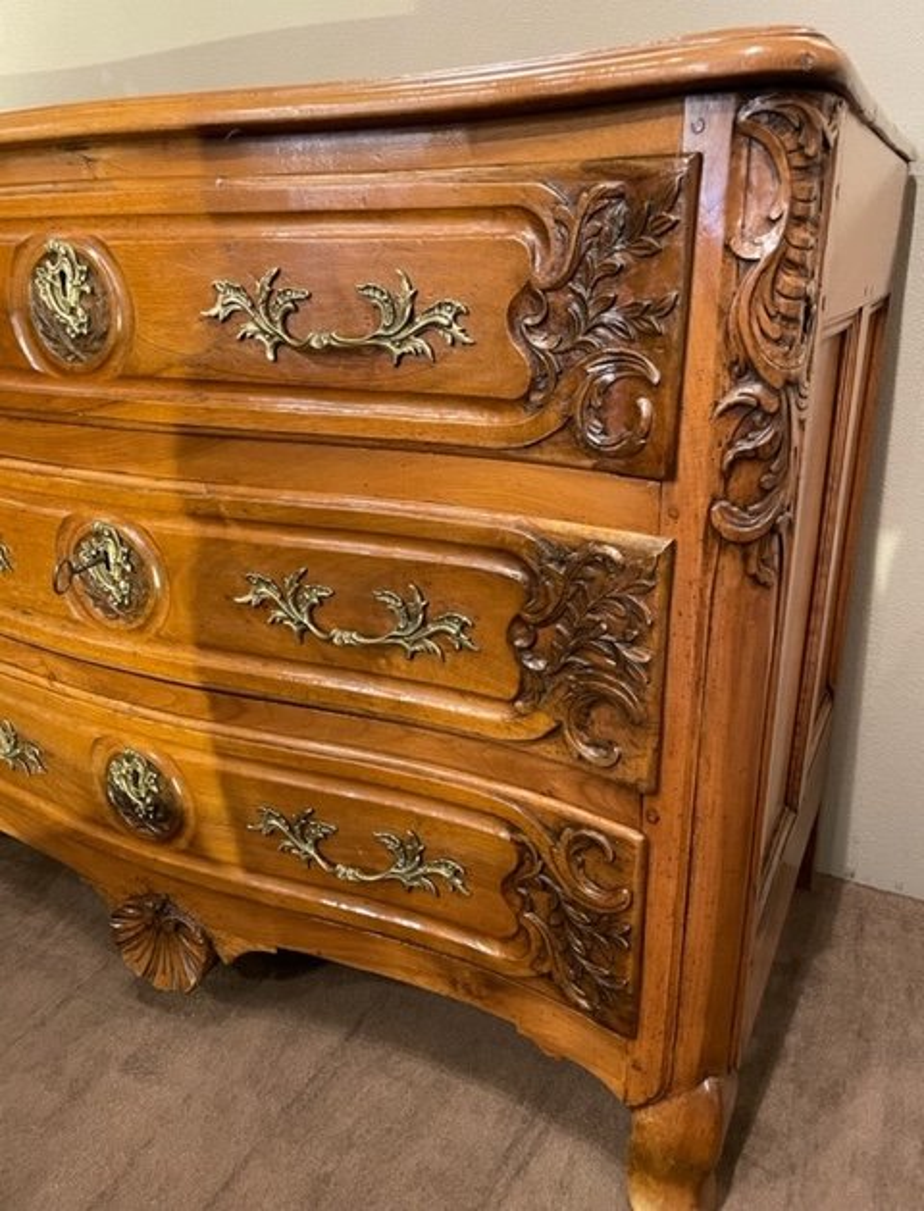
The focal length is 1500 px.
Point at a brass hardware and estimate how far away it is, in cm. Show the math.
Position in the image: (385, 334)
Endpoints: (201, 312), (464, 330)
Span in pixels = sqrt((464 - 201)^2 + (330 - 312)^2) = 264 px
True span ≈ 21.3 cm
Distance from the camera = focal length * true span / span in pixels = 1500 * 21.3 / 264 = 121.0 cm
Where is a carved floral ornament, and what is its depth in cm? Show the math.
Position in the image: (772, 326)
Endpoints: (753, 576), (795, 99)
Span in pixels = sqrt((795 - 753)^2 + (576 - 99)^2) = 479 px
True span ≈ 35.3 cm
Distance from the camera = focal length * true span / span in pixels = 1500 * 35.3 / 479 = 110.5 cm
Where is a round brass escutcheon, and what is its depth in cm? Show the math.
Position in the image: (68, 303)
Endpoints: (52, 235), (85, 372)
Span in pixels = sqrt((85 - 52)^2 + (372 - 235)^2) = 141 px
True span ≈ 12.5 cm
Distance from the camera = focal length * true span / span in pixels = 1500 * 12.5 / 141 = 133.0 cm
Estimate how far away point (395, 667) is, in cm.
133.7
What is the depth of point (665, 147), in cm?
108.6
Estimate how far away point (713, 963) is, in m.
1.307
